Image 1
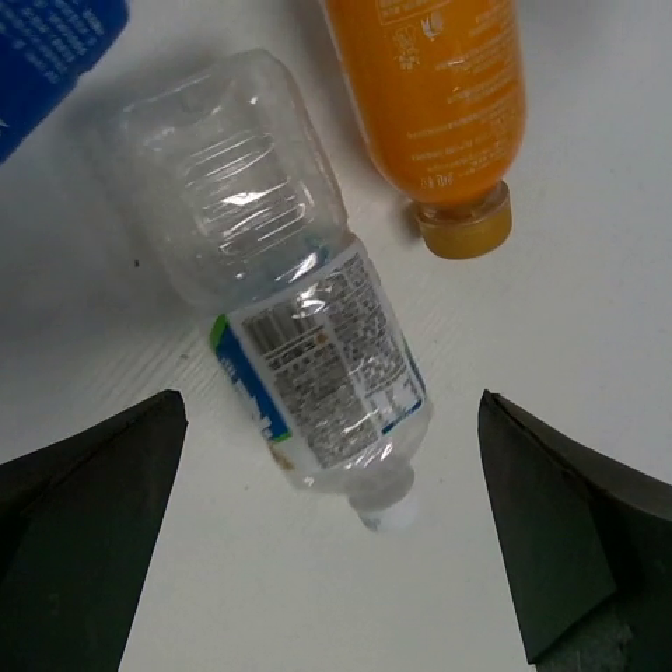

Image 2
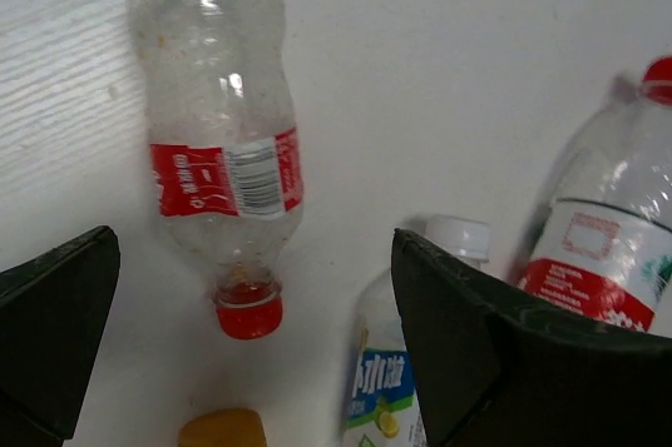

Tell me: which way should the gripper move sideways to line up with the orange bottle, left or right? left
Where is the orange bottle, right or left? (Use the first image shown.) right
